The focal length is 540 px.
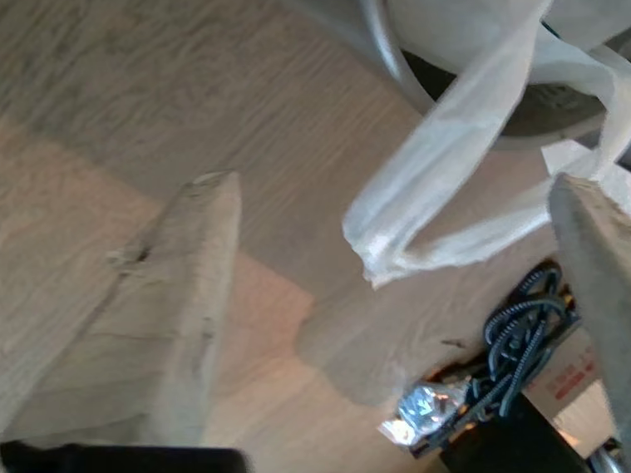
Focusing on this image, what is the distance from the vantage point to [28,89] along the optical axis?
0.392 m

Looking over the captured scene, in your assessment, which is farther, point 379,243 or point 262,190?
point 262,190

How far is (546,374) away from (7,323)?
1.230 m

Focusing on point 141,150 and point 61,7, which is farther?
point 141,150

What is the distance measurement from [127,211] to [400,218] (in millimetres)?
388

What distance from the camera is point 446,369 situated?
3.574ft

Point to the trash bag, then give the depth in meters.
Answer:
(485, 81), 0.128 meters

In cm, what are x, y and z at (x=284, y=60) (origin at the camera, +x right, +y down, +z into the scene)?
(-2.7, -15.9, 48.3)

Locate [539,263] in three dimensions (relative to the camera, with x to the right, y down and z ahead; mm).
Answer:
(442, 52, 1024)

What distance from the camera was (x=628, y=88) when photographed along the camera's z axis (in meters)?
0.155

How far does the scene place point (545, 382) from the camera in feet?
4.343

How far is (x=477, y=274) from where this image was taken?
0.914 metres

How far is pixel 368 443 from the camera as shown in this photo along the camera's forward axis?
112.4 cm

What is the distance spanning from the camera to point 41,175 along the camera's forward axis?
435 mm

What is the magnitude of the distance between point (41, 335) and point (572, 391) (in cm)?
119.3

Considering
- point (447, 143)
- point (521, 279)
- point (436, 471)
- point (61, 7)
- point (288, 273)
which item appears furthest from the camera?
point (436, 471)

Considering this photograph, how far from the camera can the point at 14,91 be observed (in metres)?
0.389

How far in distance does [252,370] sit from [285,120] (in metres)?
0.375
